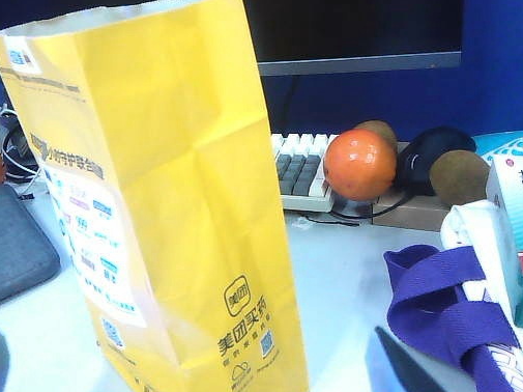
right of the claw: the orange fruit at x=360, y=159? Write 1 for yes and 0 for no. 1
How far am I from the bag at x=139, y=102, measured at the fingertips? My estimate: 0.134 metres.
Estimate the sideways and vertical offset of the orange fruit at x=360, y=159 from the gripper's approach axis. Move 0.138 metres right and 0.186 metres down.
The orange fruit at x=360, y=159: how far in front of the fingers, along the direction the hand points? About 0.362 metres, forward only.
